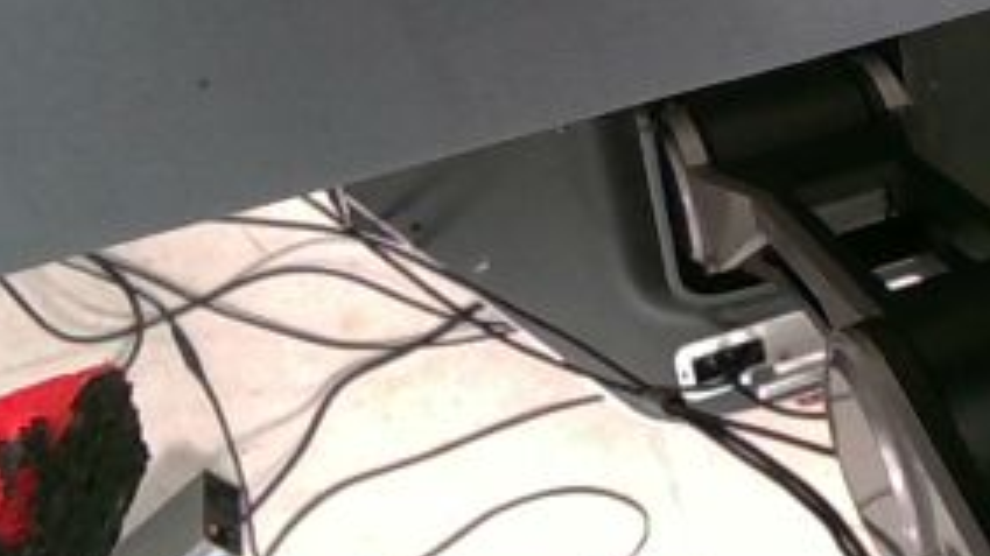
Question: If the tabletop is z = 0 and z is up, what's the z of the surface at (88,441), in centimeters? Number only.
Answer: 16.5

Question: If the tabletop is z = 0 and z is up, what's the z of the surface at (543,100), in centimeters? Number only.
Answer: 0.0

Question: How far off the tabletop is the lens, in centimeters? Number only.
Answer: 23.9

